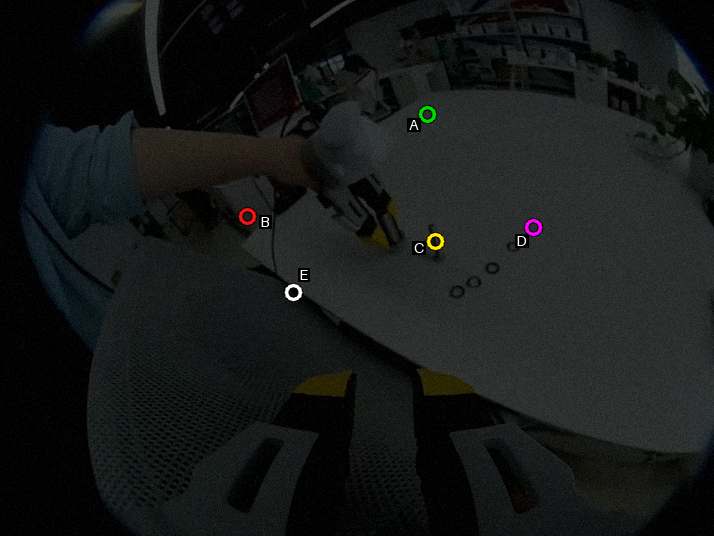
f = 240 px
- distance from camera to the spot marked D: 283 mm
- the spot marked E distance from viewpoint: 406 mm
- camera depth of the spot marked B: 2233 mm
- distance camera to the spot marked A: 737 mm
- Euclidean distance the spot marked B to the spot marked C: 2468 mm
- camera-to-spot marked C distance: 289 mm
